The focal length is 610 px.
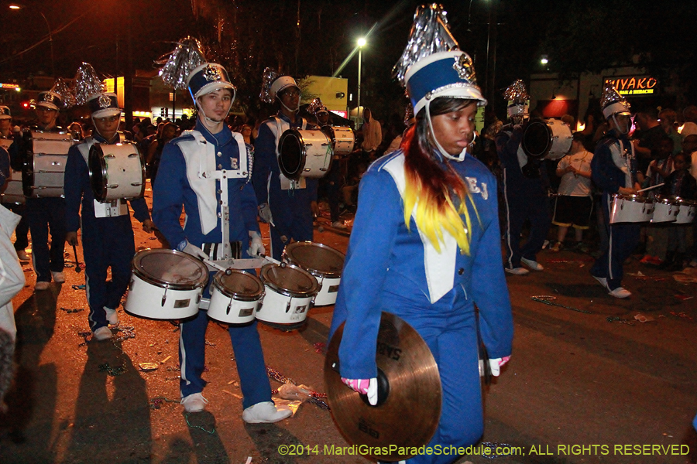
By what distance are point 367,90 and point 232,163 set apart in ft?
118

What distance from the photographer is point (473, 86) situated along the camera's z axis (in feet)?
8.85

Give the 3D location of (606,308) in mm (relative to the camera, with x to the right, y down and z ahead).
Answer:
(3005, 899, 7168)

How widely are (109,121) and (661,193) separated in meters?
8.08

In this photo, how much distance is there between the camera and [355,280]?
99.0 inches

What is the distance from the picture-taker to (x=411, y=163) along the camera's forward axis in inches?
103

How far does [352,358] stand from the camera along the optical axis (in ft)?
8.11

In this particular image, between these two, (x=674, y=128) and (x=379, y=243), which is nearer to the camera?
(x=379, y=243)

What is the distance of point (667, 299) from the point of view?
25.1ft

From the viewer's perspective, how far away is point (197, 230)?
13.3 ft

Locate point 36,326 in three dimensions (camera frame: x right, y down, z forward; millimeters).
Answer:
(-3177, 965, 6246)

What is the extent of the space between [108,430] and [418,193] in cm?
286

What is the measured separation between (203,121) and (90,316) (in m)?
2.80

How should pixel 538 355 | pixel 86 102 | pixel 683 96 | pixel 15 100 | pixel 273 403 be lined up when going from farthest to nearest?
pixel 15 100, pixel 683 96, pixel 86 102, pixel 538 355, pixel 273 403

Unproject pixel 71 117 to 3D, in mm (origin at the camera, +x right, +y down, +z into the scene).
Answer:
(-17886, -7430, 39688)

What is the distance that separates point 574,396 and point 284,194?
3.28m

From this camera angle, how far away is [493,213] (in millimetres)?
2773

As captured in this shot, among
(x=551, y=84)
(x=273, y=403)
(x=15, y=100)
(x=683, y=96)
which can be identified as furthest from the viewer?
(x=15, y=100)

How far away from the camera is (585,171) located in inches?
417

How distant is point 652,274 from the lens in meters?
9.07

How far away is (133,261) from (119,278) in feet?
8.28

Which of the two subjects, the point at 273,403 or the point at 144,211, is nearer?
the point at 273,403
